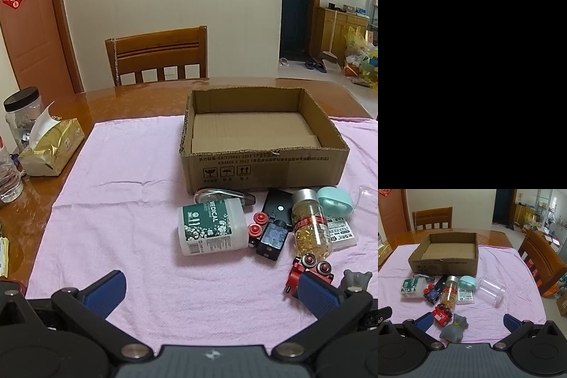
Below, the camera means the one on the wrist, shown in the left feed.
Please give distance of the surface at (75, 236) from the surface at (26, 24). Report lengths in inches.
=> 72.3 inches
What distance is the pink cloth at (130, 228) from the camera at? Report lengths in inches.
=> 14.5 inches
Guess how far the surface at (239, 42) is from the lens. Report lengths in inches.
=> 76.1 inches
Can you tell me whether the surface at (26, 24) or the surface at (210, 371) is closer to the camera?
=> the surface at (210, 371)
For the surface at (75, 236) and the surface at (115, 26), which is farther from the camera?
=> the surface at (115, 26)
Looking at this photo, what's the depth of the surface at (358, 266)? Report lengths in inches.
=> 11.1 inches
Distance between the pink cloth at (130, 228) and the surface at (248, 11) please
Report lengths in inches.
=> 82.0 inches
